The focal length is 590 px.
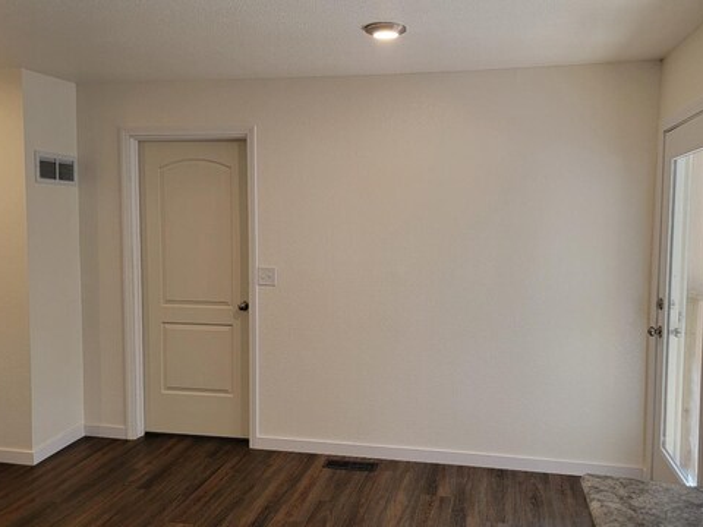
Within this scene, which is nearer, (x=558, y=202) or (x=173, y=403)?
(x=558, y=202)

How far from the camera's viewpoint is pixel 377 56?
3194 millimetres

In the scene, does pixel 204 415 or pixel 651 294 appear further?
pixel 204 415

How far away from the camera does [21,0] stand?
240 centimetres

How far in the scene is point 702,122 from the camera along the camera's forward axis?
2.57 meters

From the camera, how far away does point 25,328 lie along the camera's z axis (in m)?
3.62

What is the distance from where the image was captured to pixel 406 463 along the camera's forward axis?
3.66 meters

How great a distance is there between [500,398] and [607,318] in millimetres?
793

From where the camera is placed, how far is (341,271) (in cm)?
371

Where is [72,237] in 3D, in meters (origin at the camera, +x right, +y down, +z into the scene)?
(-1.87, -0.17, 3.94)

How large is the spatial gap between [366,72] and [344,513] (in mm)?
2501

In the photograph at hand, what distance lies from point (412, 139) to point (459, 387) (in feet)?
5.09

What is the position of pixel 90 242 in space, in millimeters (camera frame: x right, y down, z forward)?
(-1772, -144, 3989)

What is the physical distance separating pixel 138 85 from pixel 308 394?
7.57ft

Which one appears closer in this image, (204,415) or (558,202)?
(558,202)

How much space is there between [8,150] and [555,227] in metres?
3.30

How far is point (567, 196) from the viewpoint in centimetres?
342

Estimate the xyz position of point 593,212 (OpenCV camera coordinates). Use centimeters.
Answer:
(141, -29, 339)

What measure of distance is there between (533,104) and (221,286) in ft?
7.52

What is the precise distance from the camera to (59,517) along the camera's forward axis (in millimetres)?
3004

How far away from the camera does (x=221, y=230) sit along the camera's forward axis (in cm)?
393
